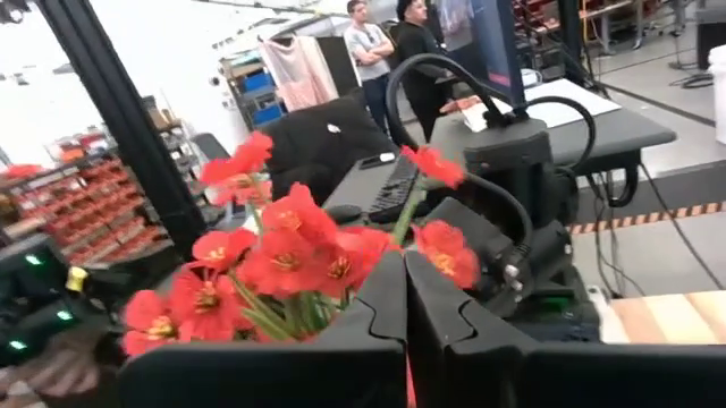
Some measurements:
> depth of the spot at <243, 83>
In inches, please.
161.1 in
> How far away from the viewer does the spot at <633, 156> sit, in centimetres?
66.5 cm
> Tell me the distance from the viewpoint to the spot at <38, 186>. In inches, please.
113.1 in
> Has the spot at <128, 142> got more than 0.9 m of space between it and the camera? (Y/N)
N
